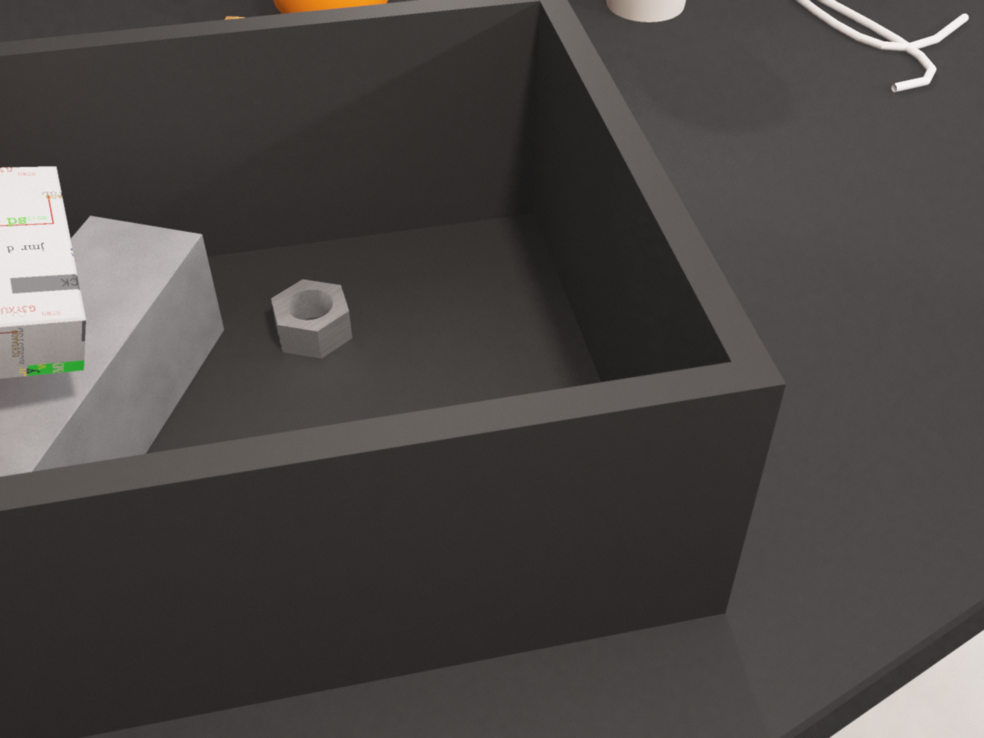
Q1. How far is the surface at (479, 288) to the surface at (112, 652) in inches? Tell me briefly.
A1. Just about 10.0 inches.

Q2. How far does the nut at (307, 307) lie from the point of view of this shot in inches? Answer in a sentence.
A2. The depth is 20.2 inches.

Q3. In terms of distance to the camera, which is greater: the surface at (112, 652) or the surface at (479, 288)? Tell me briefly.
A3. The surface at (479, 288), I'd say.

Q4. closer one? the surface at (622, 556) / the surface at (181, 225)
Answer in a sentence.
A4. The closer one is the surface at (622, 556).

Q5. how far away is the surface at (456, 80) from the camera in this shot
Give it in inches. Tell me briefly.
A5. Maybe 20.2 inches.

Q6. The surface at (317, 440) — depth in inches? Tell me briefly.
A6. Around 12.1 inches.

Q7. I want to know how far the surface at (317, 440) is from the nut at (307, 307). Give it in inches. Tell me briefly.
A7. roughly 8.5 inches

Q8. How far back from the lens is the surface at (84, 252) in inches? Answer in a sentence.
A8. It's about 18.3 inches away.

